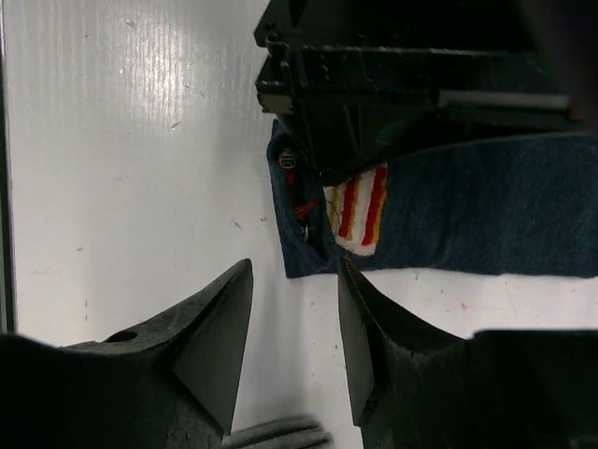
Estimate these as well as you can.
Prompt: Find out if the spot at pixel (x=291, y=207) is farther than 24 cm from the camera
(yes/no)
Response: No

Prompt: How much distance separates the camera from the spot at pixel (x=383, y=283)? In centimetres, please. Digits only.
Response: 21.4

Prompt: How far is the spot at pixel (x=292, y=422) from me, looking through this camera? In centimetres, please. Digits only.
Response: 21.9

